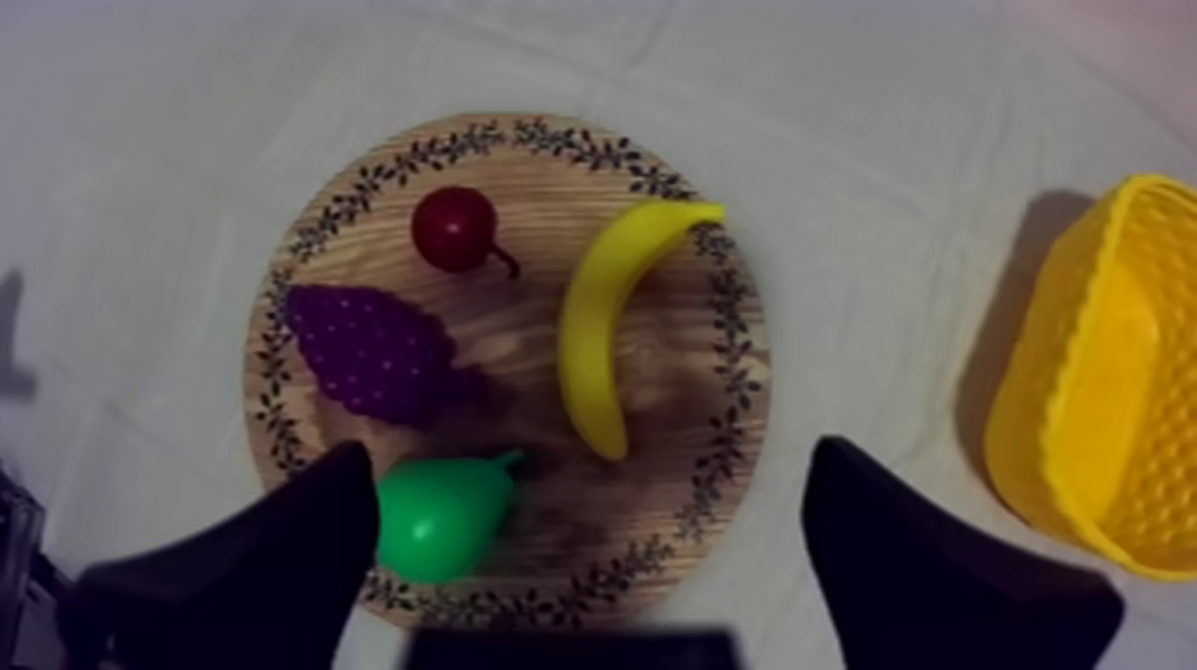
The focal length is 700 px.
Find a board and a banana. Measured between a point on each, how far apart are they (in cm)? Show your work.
Board: pixel (722, 268), depth ~ 37.7 cm
Banana: pixel (606, 321), depth ~ 34.7 cm
Gap across the image ~ 7.0 cm
Depth gap = 37.7 - 34.7 = 3.0 cm
Total distance = sqrt(gap across the image**2 + depth gap**2) = sqrt(7.0**2 + 3.0**2) = 7.6 cm
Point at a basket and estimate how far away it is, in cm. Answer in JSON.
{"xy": [1105, 410], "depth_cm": 38.2}
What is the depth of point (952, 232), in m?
0.396
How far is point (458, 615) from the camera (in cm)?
35.3
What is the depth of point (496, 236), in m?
0.387
